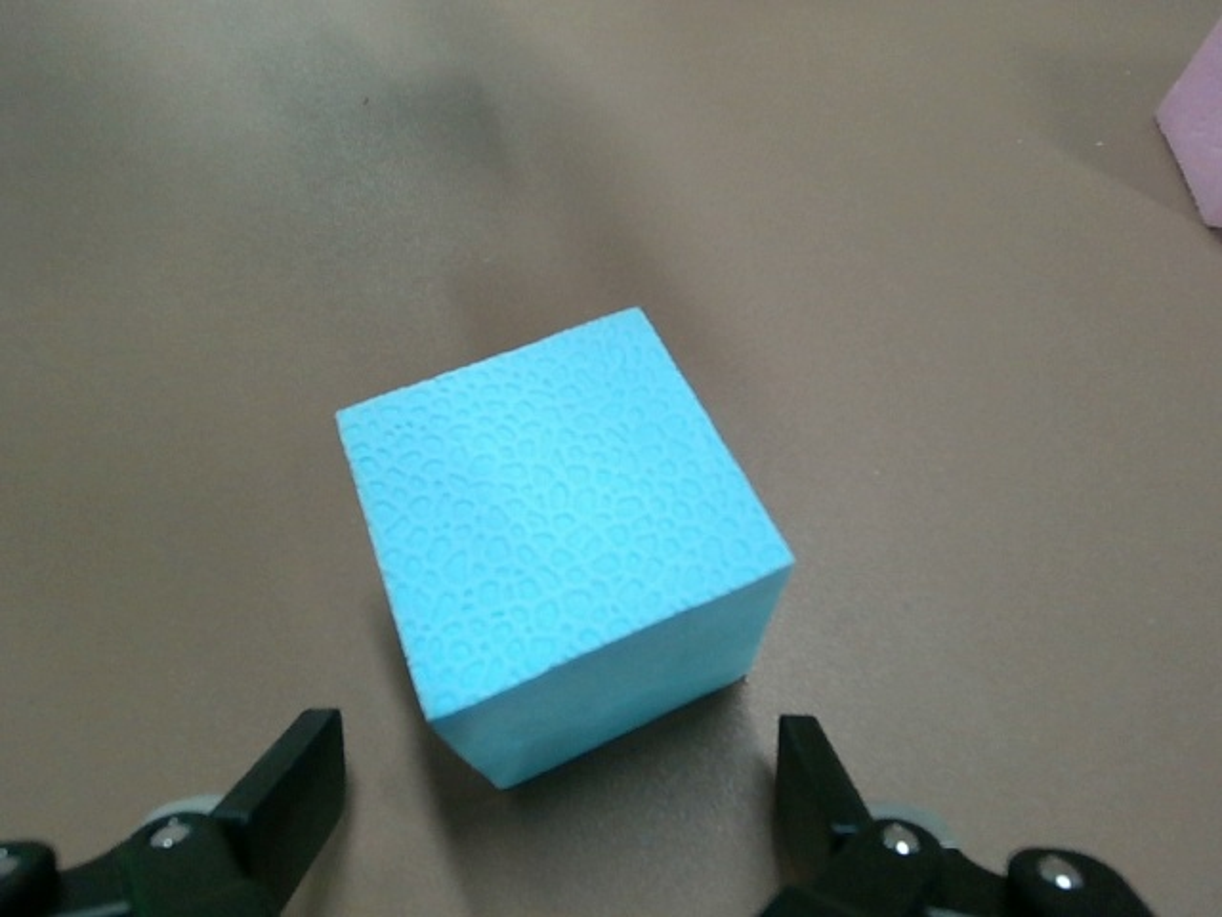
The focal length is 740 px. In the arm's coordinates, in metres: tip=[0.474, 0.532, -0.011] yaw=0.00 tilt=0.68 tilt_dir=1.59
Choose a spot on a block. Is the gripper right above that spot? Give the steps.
Block: at (583, 558)
Where the gripper would land: (567, 730)
Offset right in the image ≈ 0.007 m
Offset up in the image ≈ 0.011 m
Image right, in the arm's axes = (cos(yaw), sin(yaw)) = (cos(0.00), sin(0.00)) = (1.000, 0.000)
Image up, in the arm's axes = (-sin(yaw), cos(yaw)) = (0.000, 1.000)
Move = offset right · image right + offset up · image up = 0.007 · (1.000, 0.000) + 0.011 · (0.000, 1.000) = (0.007, 0.011) m
Target = tip + move = (0.474, 0.532) + (0.007, 0.011) = (0.481, 0.543) m
Length of the move = √(0.007² + 0.011²) = 0.013 m
Lined up (within 0.02 m)? 0.013 < 0.02, so yes
